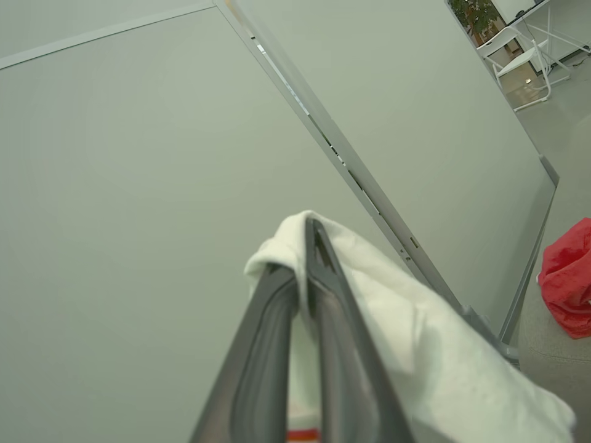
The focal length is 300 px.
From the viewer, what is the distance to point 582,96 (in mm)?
2230

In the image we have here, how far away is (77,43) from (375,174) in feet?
2.245

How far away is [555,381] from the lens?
477mm

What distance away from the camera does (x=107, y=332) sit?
42.6 cm

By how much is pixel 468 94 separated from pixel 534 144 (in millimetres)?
459

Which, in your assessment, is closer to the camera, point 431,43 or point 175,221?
point 175,221

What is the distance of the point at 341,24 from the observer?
837mm

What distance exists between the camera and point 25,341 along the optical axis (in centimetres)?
37.7

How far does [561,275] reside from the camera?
458 mm

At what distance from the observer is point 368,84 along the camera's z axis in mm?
834

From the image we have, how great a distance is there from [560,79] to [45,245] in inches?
159.93

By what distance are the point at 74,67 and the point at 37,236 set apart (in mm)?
293

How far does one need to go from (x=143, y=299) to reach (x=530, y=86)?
13.566 ft

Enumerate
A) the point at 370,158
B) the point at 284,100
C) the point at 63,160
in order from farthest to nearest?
the point at 370,158
the point at 284,100
the point at 63,160

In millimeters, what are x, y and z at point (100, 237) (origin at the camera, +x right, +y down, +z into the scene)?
(-294, 25, 446)

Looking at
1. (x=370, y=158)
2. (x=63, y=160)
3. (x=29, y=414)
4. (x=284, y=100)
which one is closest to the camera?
(x=29, y=414)

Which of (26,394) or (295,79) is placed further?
(295,79)

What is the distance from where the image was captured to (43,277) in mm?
401

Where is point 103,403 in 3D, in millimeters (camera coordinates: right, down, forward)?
(-265, 252, 407)

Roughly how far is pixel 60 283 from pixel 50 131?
235mm

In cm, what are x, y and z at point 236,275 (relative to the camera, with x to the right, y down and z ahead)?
(-10.6, 9.8, 54.3)

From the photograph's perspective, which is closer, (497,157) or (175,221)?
(175,221)

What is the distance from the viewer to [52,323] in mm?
395
